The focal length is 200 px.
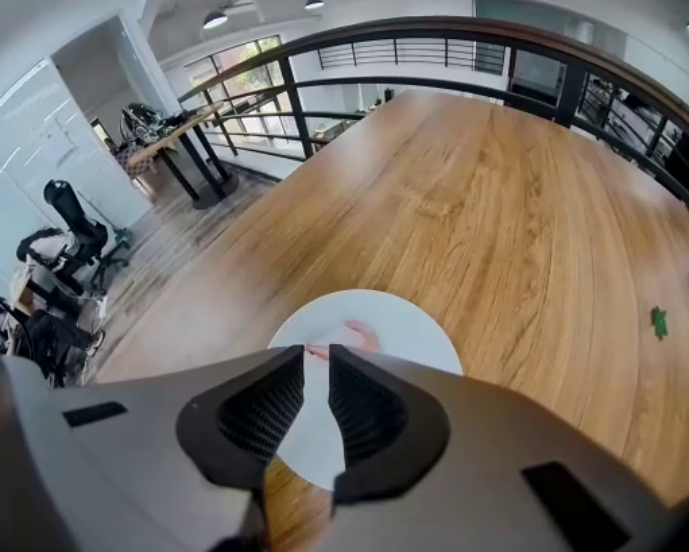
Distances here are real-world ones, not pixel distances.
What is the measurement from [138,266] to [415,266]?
2.290 metres

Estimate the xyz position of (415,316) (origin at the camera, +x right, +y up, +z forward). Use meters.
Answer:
(0.057, -0.033, 0.162)

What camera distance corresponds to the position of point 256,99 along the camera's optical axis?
4191 mm

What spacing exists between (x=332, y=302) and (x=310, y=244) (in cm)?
7.9

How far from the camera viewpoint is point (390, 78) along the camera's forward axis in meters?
0.595

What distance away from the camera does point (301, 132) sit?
1.088m

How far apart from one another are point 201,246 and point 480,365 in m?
1.728

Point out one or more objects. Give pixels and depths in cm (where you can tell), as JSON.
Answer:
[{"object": "pink shrimp", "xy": [347, 339], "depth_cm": 16.3}, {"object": "white plate", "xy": [402, 323], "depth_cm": 16.2}, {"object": "wooden table", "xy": [517, 207]}, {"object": "railing", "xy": [422, 51]}]

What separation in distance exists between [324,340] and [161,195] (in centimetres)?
329.2

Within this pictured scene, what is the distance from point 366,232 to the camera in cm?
22.2

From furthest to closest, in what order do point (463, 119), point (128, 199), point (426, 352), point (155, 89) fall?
point (128, 199) → point (155, 89) → point (463, 119) → point (426, 352)

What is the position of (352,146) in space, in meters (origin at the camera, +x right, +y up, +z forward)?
(0.020, 0.231, 0.325)

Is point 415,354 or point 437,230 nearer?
point 415,354

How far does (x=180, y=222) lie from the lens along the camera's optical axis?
1558 millimetres

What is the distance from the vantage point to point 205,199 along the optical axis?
1.640 m

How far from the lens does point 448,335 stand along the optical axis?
160mm

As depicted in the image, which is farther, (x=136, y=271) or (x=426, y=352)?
(x=136, y=271)

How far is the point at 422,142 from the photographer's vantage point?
30.3cm
